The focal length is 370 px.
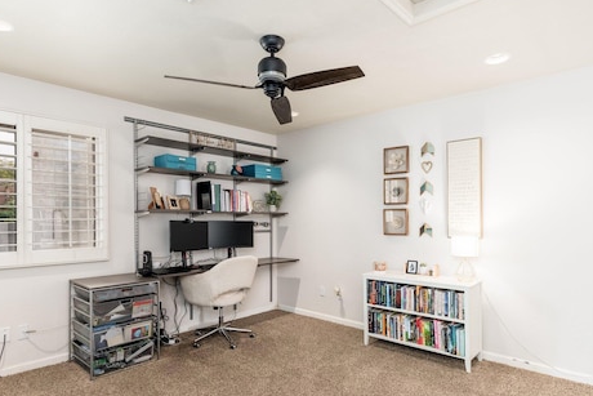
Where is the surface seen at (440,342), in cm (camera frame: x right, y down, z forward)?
(127, 127, 316)

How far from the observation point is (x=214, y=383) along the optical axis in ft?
9.35

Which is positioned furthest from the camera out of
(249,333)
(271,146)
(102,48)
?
(271,146)

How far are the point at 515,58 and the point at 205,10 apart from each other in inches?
86.8

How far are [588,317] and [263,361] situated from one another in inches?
105

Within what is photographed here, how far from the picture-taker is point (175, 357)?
341 centimetres

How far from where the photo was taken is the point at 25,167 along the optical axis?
3.22m

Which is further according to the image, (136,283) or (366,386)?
(136,283)

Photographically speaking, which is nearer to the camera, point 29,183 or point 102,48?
point 102,48

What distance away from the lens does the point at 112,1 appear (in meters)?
2.13

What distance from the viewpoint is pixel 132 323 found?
329cm

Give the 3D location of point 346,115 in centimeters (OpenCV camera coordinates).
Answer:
(58, -95, 435)

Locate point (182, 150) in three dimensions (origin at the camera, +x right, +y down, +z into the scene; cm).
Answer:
(-128, -53, 432)

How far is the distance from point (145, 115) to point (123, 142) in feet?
1.27

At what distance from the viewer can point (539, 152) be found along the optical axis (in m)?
3.05

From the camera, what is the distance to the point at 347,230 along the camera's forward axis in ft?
14.6

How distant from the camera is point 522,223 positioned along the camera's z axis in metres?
3.11

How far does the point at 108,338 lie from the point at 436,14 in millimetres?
3406

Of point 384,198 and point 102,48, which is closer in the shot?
point 102,48

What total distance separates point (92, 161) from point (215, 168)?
133 cm

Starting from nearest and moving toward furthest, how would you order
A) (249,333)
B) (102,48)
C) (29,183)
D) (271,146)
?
(102,48), (29,183), (249,333), (271,146)

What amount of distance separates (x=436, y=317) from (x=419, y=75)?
82.3 inches

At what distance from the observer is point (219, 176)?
439cm
